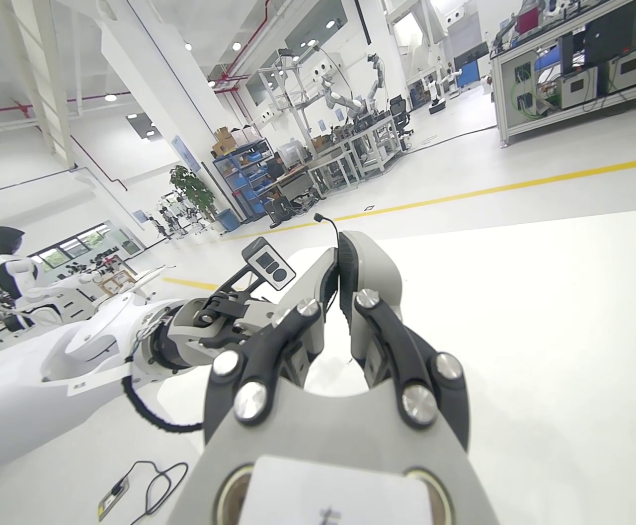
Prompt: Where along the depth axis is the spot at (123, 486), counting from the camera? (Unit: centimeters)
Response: About 119.9 cm

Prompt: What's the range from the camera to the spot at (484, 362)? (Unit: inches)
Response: About 11.4 in

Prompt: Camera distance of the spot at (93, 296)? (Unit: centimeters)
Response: About 219.5 cm

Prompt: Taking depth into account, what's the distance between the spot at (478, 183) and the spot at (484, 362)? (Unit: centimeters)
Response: About 242.4 cm

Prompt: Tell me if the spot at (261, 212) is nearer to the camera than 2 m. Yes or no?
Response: No

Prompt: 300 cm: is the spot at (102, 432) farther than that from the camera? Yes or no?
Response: No

